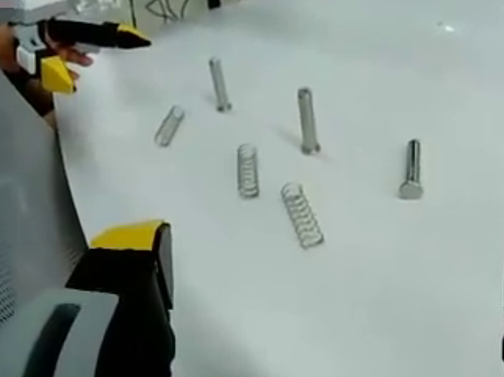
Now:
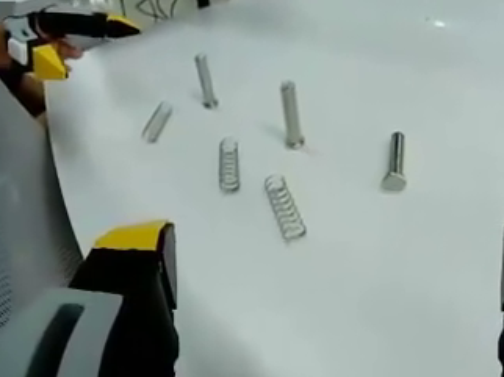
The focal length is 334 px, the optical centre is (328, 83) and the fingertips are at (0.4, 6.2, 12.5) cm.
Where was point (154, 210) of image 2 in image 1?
[158, 213]
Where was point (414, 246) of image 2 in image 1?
[428, 254]
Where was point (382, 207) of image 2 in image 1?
[397, 214]
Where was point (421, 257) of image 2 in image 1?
[436, 264]
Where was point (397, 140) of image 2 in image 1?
[413, 148]
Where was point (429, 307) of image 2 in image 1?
[441, 314]
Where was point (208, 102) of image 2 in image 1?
[222, 106]
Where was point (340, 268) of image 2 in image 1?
[356, 275]
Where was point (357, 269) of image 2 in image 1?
[373, 277]
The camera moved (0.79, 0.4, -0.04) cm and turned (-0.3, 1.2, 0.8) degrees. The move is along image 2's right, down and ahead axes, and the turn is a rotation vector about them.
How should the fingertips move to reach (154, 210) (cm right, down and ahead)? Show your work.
Same point in image 1: (158, 213)
Lens distortion: too large to triangulate
Depth by eye ≈ 21.3 cm
Right of the camera ≈ -13.1 cm
Down from the camera ≈ 9.5 cm
From the fingertips = (right, down, depth) - fingertips = (-13.1, 9.5, 21.3) - (0.4, 6.2, 12.5) = (-13.5, 3.3, 8.8) cm
Between the fingers? no
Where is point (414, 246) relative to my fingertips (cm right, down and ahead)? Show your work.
Same point in image 1: (428, 254)
Lens distortion: too large to triangulate
Depth by eye ≈ 18.4 cm
Right of the camera ≈ 5.3 cm
Down from the camera ≈ 10.1 cm
From the fingertips = (right, down, depth) - fingertips = (5.3, 10.1, 18.4) - (0.4, 6.2, 12.5) = (4.9, 3.9, 5.9) cm
Between the fingers? no
